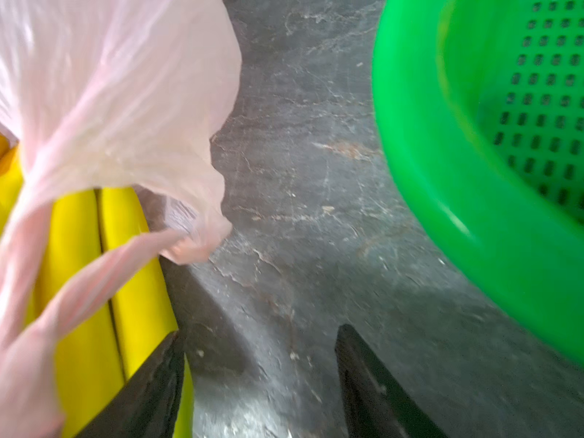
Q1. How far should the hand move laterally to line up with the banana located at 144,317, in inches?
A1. Looks like 2.5 in to the left.

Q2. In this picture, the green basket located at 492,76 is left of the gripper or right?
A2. Right, that's it.

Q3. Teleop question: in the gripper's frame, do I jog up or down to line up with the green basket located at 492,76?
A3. Go up.

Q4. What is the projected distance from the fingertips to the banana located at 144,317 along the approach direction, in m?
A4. 0.033 m more.

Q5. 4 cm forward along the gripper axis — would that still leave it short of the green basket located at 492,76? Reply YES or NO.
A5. YES

